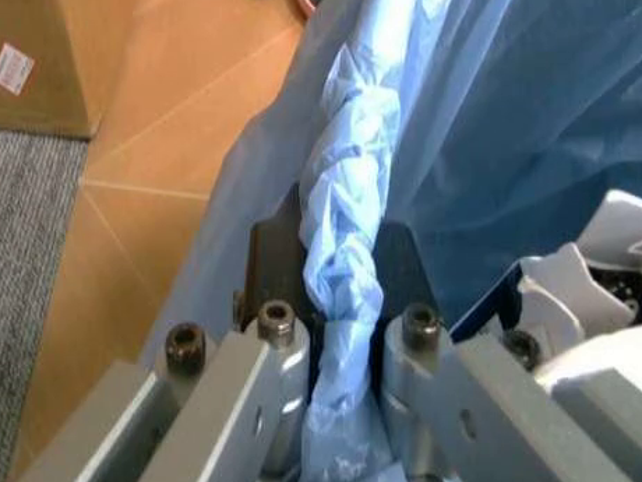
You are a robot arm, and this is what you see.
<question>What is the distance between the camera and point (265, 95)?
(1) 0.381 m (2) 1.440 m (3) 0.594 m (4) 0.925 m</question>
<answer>3</answer>
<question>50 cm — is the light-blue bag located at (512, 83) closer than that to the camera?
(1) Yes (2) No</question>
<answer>1</answer>
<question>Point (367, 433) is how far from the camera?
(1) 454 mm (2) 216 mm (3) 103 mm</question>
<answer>3</answer>
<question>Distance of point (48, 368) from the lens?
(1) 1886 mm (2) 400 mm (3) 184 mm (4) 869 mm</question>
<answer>2</answer>
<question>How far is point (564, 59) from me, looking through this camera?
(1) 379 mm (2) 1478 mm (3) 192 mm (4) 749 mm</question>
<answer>3</answer>
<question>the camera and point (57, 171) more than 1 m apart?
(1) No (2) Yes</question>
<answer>1</answer>
